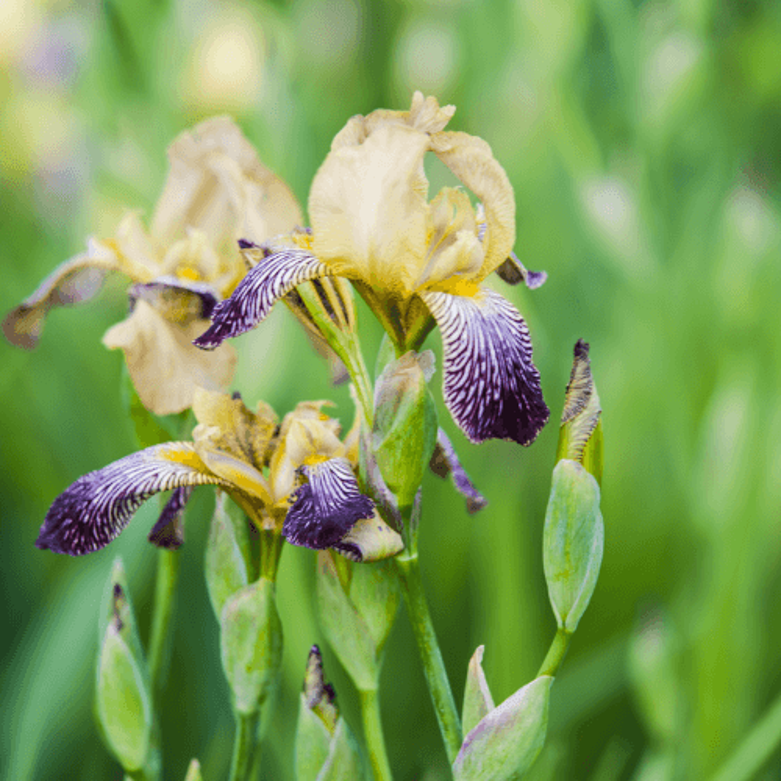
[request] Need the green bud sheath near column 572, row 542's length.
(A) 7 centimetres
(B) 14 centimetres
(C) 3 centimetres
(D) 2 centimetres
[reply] (C)
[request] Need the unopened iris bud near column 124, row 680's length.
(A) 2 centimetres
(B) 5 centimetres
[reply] (B)
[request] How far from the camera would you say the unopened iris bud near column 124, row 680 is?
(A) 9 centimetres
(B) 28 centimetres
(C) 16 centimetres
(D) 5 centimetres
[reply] (B)
